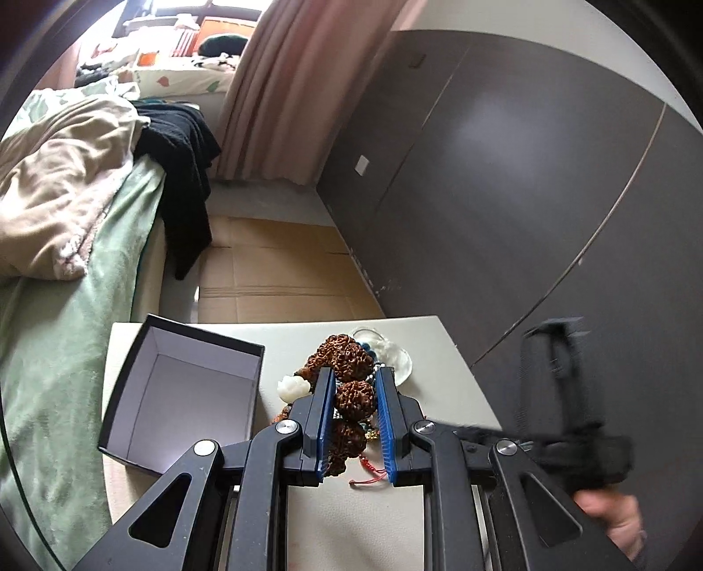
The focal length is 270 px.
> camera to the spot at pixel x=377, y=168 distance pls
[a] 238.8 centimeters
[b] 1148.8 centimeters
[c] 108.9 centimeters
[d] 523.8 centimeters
c
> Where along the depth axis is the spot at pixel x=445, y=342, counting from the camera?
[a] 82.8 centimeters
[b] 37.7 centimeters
b
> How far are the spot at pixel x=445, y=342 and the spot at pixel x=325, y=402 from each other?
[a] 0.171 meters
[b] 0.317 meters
b
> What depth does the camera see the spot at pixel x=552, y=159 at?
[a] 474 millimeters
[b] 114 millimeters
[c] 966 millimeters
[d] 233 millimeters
a
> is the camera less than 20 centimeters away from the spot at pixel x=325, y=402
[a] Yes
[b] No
a
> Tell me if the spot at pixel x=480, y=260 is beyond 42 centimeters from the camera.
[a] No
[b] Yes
b
